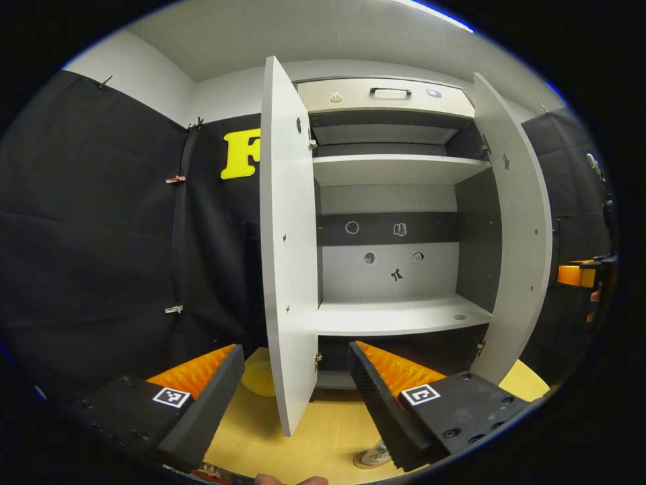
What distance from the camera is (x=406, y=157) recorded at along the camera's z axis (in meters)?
0.466

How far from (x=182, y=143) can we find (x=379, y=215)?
113.3cm

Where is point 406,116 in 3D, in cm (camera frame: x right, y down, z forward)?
(25.3, -40.2, 48.1)

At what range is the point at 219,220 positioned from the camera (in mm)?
946

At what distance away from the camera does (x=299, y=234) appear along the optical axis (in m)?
0.332

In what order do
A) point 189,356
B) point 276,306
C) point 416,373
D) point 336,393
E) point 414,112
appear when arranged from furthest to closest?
point 189,356, point 336,393, point 414,112, point 276,306, point 416,373

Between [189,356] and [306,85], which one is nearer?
[306,85]

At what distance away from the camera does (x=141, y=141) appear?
61.8 cm

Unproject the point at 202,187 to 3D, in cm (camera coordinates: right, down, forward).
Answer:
(-60.8, -32.8, 95.0)

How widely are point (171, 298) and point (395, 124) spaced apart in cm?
120.4

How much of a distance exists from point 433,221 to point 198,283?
3.494ft

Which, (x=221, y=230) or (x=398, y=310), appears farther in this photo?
(x=221, y=230)

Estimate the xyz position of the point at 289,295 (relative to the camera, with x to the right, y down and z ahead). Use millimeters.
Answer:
(-43, 78, 268)

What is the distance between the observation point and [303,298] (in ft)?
1.108

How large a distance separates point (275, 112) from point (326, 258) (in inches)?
22.34

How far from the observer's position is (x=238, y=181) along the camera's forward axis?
968 mm

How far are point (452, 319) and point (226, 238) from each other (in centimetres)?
96.9

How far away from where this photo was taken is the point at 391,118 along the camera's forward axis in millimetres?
504

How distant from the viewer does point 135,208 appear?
2.085 feet

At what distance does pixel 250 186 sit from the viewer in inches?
38.10

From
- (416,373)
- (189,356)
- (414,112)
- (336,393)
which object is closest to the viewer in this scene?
(416,373)

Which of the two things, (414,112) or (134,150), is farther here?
(134,150)

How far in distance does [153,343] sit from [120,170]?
0.863m
